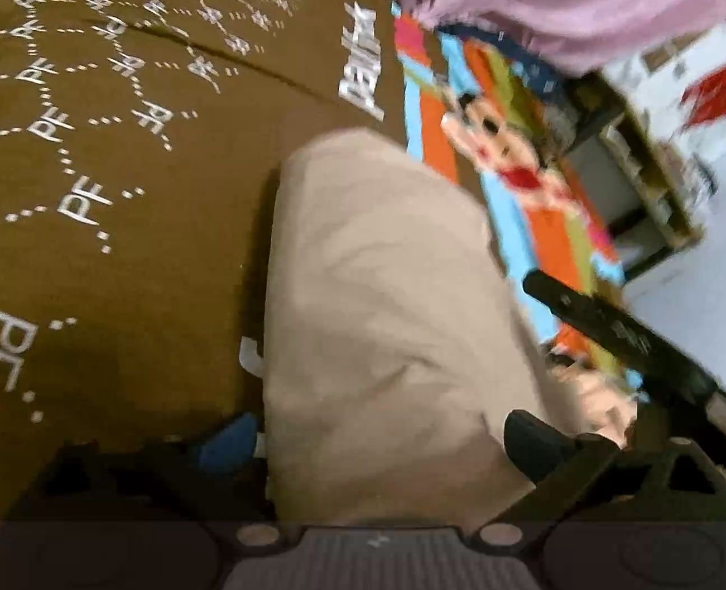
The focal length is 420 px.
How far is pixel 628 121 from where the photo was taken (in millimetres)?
1106

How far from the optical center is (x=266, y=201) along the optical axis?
0.279 m

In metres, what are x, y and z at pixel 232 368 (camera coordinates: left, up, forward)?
(0.066, -0.037, 0.200)

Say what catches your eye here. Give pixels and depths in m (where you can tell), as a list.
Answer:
- beige garment (376,318)
- shelf (644,167): 1.300 m
- brown patterned bedspread (70,150): 0.191 m

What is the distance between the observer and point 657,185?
1.332 meters

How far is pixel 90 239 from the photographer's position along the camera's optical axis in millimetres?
179

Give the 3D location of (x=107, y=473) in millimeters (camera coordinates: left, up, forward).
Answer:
(58, -39, 73)

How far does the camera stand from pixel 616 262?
674 millimetres

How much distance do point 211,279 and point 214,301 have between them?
13 mm

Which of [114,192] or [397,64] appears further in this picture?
[397,64]

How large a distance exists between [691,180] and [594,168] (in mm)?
510

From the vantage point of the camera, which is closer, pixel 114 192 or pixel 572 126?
pixel 114 192

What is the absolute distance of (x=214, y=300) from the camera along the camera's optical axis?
0.214m

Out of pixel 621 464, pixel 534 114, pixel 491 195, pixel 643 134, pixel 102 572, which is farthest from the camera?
pixel 643 134

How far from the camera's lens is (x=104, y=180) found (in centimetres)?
20.0

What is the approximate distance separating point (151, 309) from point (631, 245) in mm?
2371

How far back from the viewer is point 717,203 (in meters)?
1.523

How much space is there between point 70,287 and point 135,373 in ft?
0.176
